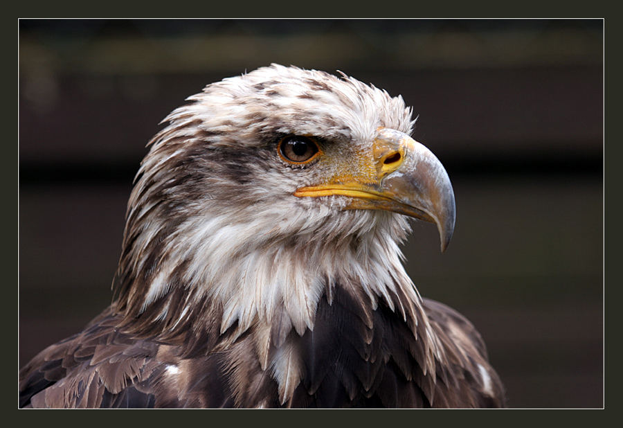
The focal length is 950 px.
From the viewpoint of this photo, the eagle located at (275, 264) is 0.461 m away.
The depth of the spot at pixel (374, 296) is 0.469 m.
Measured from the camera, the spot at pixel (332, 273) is 0.466 m away.
